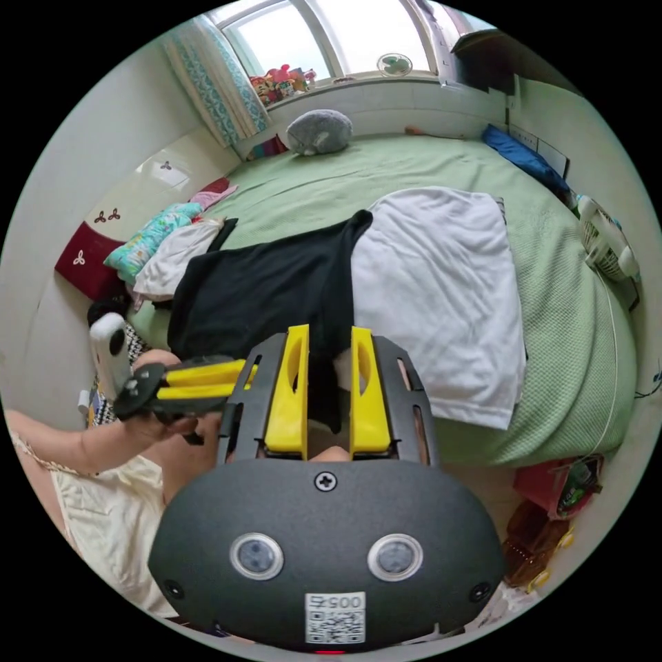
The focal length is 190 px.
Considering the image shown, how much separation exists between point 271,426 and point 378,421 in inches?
1.58

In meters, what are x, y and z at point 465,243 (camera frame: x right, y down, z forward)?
(0.195, -0.134, 0.228)

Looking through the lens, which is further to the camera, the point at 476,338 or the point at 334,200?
the point at 334,200

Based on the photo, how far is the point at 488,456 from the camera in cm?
19.7

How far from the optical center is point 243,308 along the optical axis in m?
0.391

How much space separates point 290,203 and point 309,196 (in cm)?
7.1

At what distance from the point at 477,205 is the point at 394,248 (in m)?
0.200

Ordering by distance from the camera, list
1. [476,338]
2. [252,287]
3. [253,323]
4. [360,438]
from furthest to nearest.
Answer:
[252,287], [253,323], [476,338], [360,438]

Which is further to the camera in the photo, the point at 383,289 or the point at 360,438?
the point at 383,289

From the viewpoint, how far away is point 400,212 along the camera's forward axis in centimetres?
28.2

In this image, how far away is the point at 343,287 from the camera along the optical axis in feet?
0.863

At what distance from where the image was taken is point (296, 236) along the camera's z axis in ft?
1.378

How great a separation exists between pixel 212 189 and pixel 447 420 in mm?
1653

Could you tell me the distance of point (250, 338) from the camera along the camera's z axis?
0.347 metres

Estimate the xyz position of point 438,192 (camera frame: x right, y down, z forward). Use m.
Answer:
(0.190, -0.258, 0.263)

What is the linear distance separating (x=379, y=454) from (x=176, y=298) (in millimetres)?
610

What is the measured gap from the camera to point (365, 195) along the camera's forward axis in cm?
46.8

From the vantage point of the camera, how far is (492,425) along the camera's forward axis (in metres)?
0.171

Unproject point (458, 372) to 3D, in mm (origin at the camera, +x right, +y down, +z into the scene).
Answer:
(147, 45, 199)

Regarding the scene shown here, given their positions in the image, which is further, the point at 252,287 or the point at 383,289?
the point at 252,287

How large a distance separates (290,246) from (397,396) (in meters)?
0.437

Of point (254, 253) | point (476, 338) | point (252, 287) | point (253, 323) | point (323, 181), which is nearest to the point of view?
point (476, 338)

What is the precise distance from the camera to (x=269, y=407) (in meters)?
0.070
